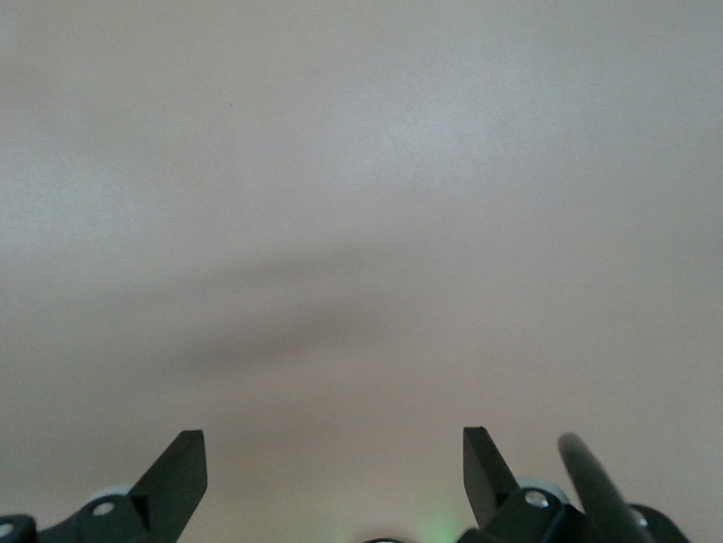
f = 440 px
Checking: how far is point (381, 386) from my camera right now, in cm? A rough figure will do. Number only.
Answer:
65
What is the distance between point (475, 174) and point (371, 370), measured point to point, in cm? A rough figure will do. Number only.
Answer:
31
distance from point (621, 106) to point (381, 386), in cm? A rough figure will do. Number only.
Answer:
50
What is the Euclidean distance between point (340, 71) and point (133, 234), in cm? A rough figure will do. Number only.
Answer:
36
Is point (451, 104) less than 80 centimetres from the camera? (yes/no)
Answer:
yes
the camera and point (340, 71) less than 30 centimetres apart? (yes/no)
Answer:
no
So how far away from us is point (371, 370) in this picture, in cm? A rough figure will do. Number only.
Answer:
64
